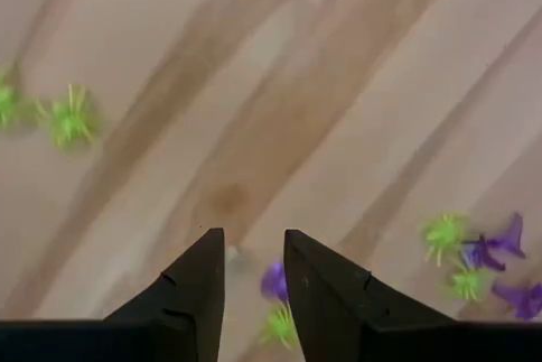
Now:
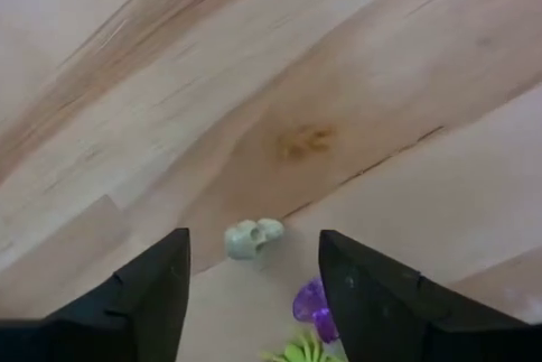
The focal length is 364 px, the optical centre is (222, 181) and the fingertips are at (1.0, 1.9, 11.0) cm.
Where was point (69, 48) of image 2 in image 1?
[71, 193]
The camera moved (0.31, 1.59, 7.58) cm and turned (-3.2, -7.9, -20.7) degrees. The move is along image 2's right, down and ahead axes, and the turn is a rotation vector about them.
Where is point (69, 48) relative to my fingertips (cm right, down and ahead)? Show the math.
In image 1: (71, 193)
Lens distortion: small
Corrected for the turn = (71, 193) rotated by (3.2, 7.9, 20.7) degrees = (134, 130)
Shift in y = 130 − 48 = 82 px
Pixels from centre = 130 − 181 = -51 px
Depth = (focal length × move down − pixels from centre × move ahead) / shift = (364 × 1.59 − (-51) × 7.58) / 82 = (578.76 − (-386.58)) / 82 = 965.34 / 82 = 11.8 cm
Right of the camera = (x − centre x) × depth / focal length = (69 − 222) × 11.8 / 364 = -5.0 cm
Down from the camera = (y − centre y) × depth / focal length = (48 − 181) × 11.8 / 364 = -4.3 cm
Offset = (right, down, depth) − fingertips = (-5.0, -4.3, 11.8) − (1.0, 1.9, 11.0) = (-6.0, -6.2, 0.8) cm
Would closing now pinch that exact spot? no
